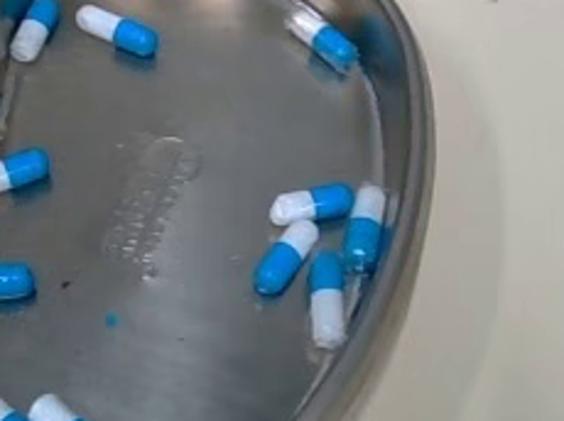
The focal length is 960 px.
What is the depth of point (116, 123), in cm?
23.9
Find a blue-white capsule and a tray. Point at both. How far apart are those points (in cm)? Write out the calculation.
Blue-white capsule: at (131, 37), depth ≈ 24.9 cm
Tray: at (214, 395), depth ≈ 19.3 cm
Gap across the image ≈ 8.1 cm
Depth gap = 24.9 − 19.3 = 5.6 cm
Total distance = √(gap across the image² + depth gap²) = √(8.1² + 5.6²) = 9.8 cm
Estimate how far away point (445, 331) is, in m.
0.21
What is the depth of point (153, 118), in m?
0.24
